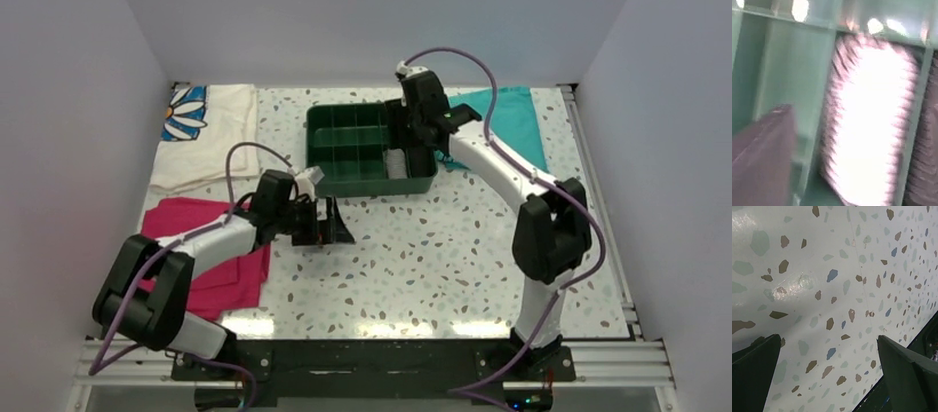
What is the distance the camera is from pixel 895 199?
25.4 centimetres

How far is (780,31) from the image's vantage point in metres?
0.31

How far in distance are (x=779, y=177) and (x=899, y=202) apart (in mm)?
138

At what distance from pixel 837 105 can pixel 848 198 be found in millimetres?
58

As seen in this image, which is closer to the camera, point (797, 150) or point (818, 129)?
point (818, 129)

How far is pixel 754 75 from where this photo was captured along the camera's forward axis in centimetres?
30.6

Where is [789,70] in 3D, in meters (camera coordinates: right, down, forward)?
(-0.035, -0.025, 0.316)

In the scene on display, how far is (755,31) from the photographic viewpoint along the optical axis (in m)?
0.29

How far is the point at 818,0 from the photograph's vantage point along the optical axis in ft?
1.00

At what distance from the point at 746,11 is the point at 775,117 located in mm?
145

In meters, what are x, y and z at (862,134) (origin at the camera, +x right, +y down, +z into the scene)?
(0.017, 0.019, 0.254)

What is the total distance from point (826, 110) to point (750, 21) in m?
0.08

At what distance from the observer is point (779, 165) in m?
0.13

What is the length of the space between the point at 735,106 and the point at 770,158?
16.8 centimetres

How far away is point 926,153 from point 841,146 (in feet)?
0.17

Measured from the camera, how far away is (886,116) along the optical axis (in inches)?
9.85

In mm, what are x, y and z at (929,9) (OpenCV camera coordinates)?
(70, -69, 292)

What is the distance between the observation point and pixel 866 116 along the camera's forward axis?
25.2cm

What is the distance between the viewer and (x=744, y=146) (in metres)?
0.10
